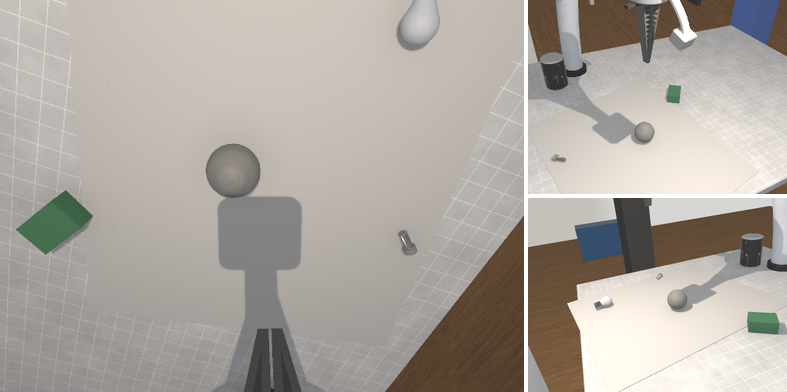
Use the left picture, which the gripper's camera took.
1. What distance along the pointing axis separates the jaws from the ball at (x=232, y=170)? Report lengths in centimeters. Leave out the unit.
22.2
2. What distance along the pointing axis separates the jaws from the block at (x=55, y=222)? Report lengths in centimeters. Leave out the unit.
25.2
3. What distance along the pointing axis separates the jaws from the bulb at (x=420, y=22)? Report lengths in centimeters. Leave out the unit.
23.8
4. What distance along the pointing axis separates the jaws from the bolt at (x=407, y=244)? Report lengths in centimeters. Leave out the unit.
26.3
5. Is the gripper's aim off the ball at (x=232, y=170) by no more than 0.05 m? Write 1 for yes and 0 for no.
1
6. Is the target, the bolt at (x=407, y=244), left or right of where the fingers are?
right
